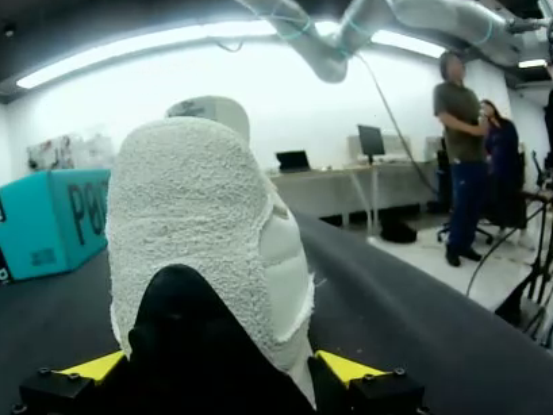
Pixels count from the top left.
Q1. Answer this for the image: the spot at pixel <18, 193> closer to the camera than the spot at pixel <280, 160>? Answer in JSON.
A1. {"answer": true}

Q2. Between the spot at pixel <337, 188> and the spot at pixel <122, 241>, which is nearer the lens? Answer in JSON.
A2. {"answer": "spot at pixel <122, 241>"}

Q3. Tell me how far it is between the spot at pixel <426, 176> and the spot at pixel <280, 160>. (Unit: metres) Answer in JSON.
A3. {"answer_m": 2.36}

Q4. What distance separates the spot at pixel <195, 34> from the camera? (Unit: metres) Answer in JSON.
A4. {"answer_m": 2.69}

